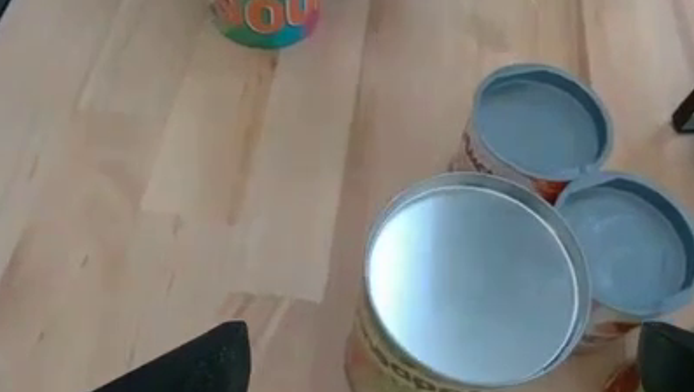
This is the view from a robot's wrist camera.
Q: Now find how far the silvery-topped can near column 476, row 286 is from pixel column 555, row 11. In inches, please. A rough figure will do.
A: 11 in
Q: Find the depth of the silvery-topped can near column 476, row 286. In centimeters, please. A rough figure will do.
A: 16 cm
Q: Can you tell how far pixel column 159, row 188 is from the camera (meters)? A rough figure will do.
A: 0.28 m
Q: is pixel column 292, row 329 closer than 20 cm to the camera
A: No
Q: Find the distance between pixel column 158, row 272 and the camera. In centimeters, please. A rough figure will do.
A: 26 cm
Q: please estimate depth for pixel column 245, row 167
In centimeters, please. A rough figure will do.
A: 29 cm
